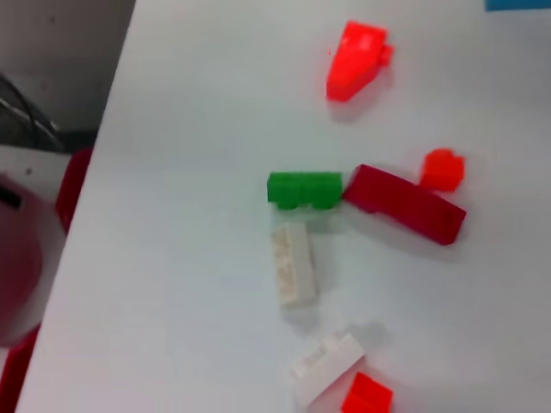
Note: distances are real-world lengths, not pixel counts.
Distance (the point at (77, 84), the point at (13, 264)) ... 36.6 cm
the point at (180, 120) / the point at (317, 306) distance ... 10.7 cm
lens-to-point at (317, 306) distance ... 21.3 cm
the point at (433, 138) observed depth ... 23.2 cm
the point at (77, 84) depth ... 82.8 cm
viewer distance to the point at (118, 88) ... 25.4 cm
